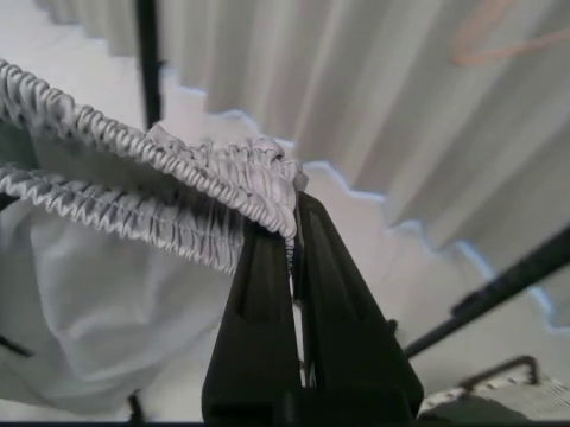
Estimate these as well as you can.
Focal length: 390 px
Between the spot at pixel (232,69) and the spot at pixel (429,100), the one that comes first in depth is the spot at pixel (429,100).
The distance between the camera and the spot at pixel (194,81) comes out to 1.56 meters.
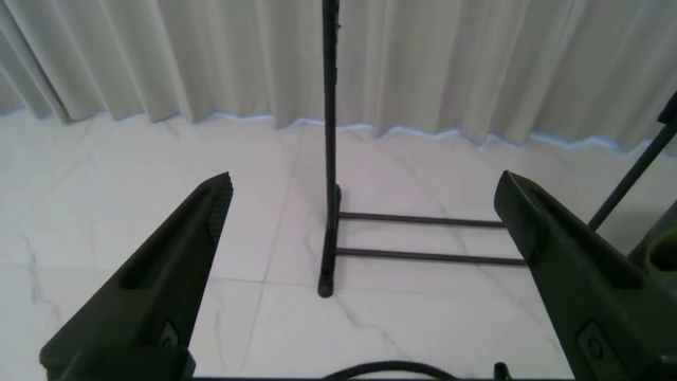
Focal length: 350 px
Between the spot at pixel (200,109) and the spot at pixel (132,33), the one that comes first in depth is the spot at pixel (132,33).
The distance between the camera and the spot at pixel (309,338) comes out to 0.79 meters.
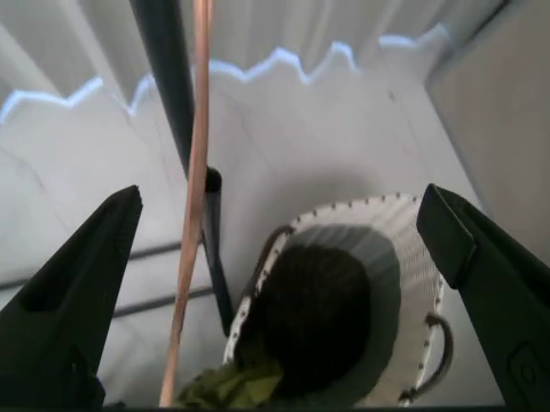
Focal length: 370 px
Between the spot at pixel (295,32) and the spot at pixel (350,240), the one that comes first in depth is the spot at pixel (350,240).
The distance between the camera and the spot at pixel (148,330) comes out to 0.98 meters.
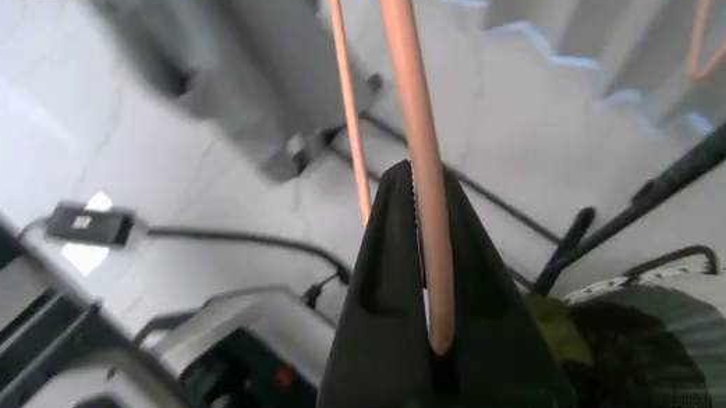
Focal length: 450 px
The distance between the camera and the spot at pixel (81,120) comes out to 1.36 meters.
